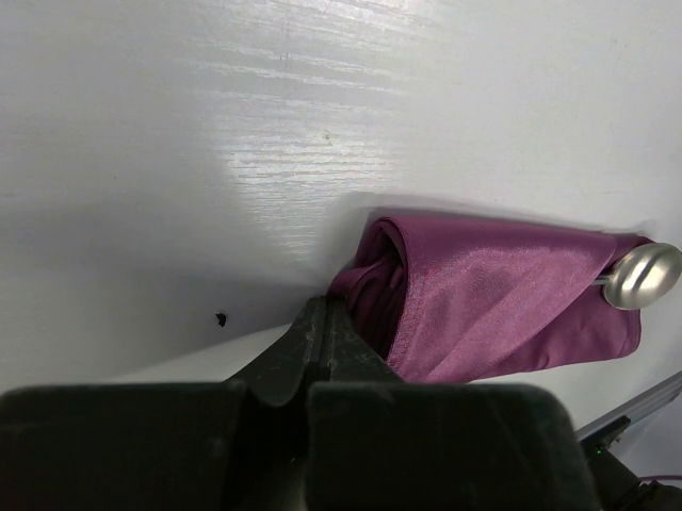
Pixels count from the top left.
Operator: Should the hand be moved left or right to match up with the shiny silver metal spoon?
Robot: For alignment with the shiny silver metal spoon, the direction of travel is right.
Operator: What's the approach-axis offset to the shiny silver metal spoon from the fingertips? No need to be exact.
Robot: The gripper's remaining advance to be level with the shiny silver metal spoon is 7 centimeters.
